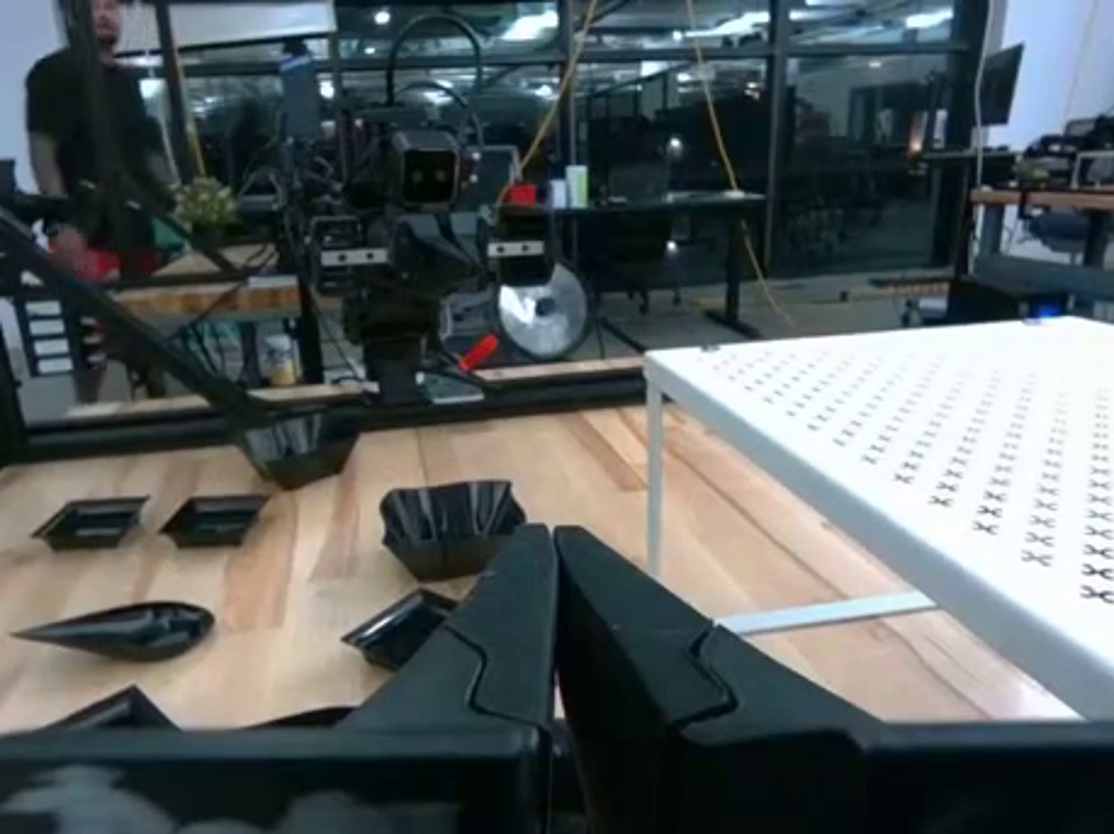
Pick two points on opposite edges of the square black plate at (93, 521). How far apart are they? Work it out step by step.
Real size ≈ 6.7 cm
Edge pixels: (42, 526), (136, 522)
Size in the image = √((136 - 42)² + (526 - 522)²) = 94 px
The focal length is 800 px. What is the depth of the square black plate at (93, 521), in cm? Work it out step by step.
Distance = focal length · real size / size in the image = 800 · 6.7 / 94 = 57.0 cm
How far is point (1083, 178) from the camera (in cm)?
329.4
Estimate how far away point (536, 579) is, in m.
0.086
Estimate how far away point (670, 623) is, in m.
0.075
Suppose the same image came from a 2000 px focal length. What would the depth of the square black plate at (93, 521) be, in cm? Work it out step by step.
Distance = focal length · real size / size in the image = 2000 · 6.7 / 94 = 142.6 cm
